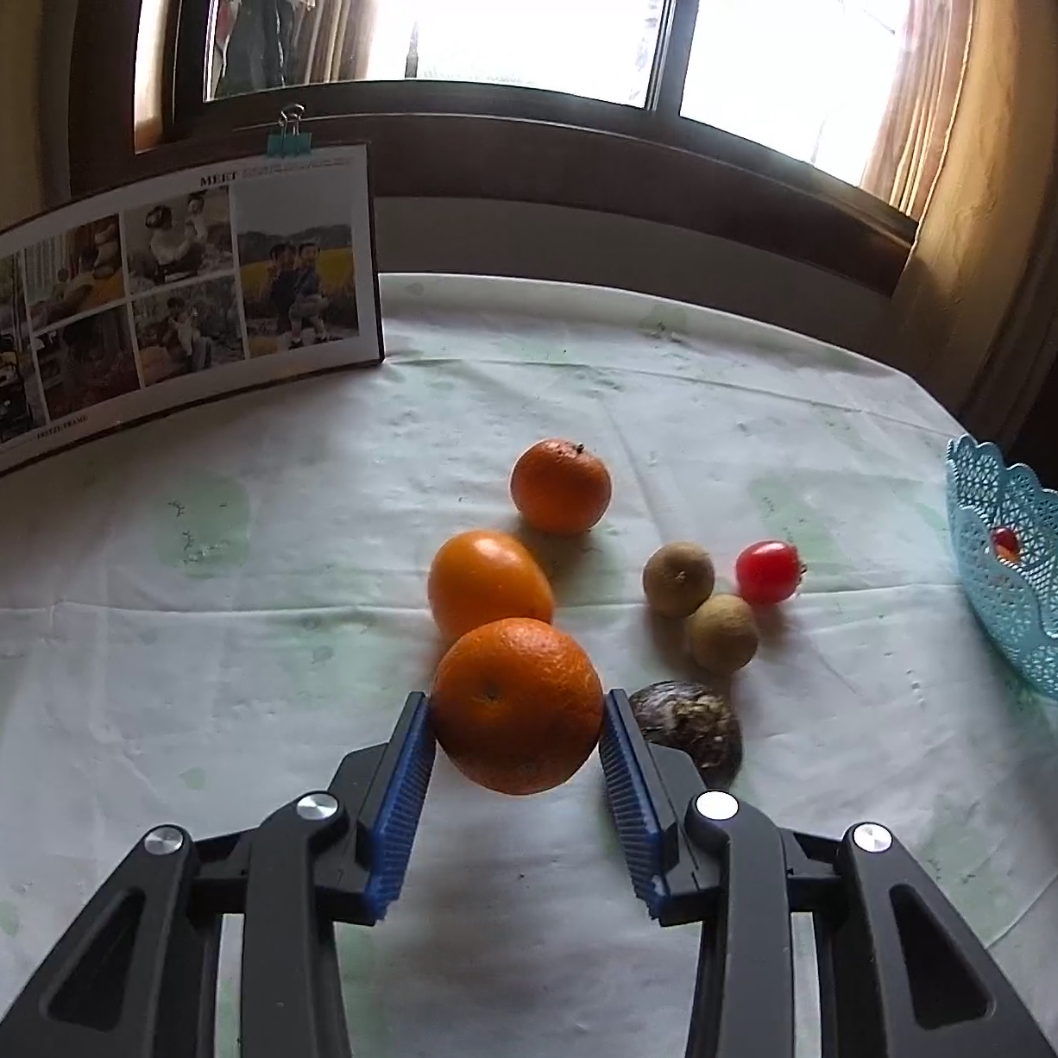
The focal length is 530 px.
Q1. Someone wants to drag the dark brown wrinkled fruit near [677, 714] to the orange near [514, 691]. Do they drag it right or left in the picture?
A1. left

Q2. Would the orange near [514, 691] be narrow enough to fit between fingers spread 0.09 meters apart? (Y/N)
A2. Y

